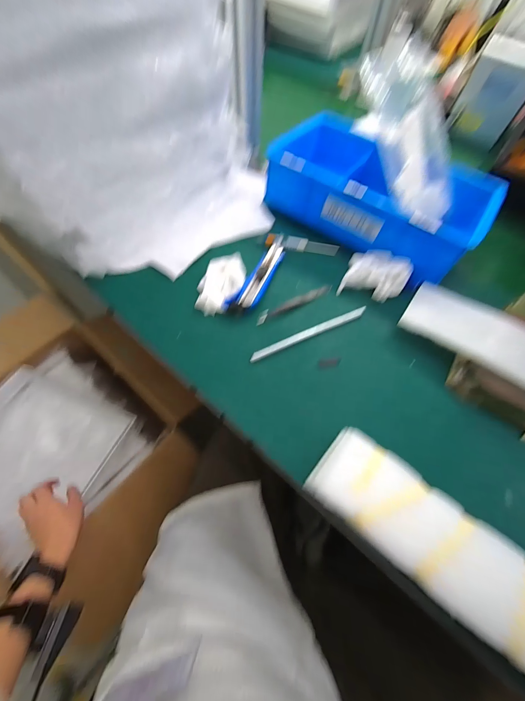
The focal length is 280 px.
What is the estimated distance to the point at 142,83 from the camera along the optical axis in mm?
330

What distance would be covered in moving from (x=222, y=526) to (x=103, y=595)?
1.232ft

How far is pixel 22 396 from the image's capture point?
65.1cm

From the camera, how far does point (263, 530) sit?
1.469 ft

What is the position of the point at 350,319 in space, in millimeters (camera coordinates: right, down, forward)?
(132, -47, 424)

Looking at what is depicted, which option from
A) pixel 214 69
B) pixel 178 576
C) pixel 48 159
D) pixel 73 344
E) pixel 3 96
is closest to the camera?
pixel 3 96

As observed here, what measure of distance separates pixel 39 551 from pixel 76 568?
0.194m

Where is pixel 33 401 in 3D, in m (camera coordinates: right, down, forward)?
(-0.535, 0.118, 0.650)

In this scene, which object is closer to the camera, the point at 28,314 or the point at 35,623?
the point at 35,623

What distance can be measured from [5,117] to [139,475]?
642mm

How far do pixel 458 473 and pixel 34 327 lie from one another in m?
0.984

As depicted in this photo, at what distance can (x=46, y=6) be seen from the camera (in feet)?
0.822

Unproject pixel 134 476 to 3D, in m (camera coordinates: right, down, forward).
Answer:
(-0.296, 0.291, 0.646)

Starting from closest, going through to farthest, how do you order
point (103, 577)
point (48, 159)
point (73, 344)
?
point (48, 159) → point (103, 577) → point (73, 344)

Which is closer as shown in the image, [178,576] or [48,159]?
[48,159]

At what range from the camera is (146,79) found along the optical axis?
1.083 ft

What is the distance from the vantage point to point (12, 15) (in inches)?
9.38

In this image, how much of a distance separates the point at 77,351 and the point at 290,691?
74.9 centimetres

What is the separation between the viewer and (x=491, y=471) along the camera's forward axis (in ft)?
1.094

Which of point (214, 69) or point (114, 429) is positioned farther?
point (114, 429)

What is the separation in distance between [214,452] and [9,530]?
0.427 metres

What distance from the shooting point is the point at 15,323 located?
0.723 metres

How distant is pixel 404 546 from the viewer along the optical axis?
0.276 meters
